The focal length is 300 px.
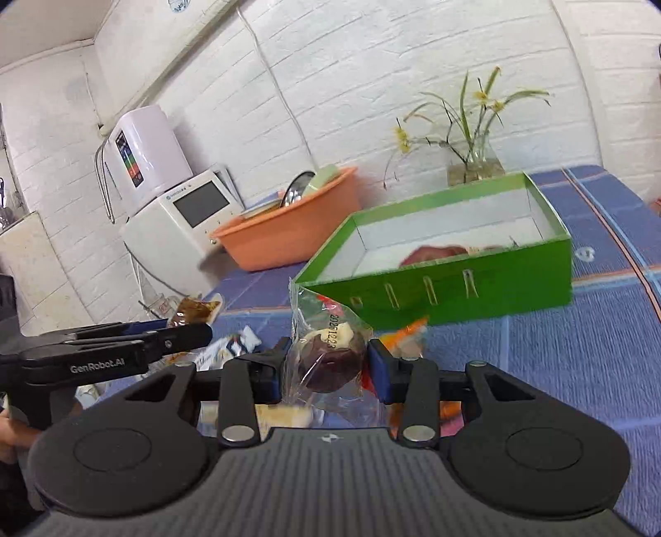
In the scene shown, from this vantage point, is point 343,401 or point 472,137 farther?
point 472,137

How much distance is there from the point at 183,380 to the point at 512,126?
2.151 ft

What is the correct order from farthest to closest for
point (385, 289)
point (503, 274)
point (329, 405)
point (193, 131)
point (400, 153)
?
point (193, 131) > point (400, 153) > point (385, 289) > point (503, 274) > point (329, 405)

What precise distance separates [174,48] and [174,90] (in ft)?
0.543

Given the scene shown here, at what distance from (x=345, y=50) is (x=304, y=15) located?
0.140 metres

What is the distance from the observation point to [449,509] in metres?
0.035

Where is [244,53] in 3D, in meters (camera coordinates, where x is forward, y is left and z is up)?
(0.639, 0.226, 0.559)

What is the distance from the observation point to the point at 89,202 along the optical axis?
2.945ft

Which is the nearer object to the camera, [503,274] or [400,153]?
[503,274]

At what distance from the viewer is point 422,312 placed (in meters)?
0.275

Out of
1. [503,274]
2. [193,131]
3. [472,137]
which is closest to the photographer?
[503,274]

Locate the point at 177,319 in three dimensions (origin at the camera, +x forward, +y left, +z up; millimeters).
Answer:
(214, 118, -39)

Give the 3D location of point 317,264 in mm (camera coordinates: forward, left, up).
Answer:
(378, 17, 5)

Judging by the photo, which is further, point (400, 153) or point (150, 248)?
point (150, 248)

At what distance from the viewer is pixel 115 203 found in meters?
0.968

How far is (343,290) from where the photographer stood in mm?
296

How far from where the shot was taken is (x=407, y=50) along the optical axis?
1.631 ft

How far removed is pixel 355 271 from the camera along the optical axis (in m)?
0.458

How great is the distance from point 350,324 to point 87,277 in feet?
3.821

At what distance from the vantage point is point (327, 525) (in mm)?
34

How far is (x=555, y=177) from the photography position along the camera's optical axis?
0.456 metres

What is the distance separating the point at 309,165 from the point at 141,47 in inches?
32.65

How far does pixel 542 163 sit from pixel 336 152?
0.468 m
